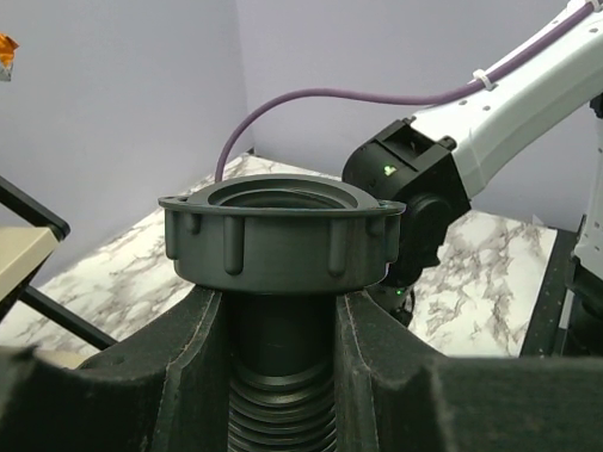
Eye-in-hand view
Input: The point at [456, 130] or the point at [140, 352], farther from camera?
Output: The point at [456, 130].
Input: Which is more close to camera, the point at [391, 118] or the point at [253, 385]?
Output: The point at [253, 385].
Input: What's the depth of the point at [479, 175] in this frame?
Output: 12.7 inches.
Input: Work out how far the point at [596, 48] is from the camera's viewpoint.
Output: 12.2 inches.
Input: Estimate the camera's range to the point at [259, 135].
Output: 45.8 inches.
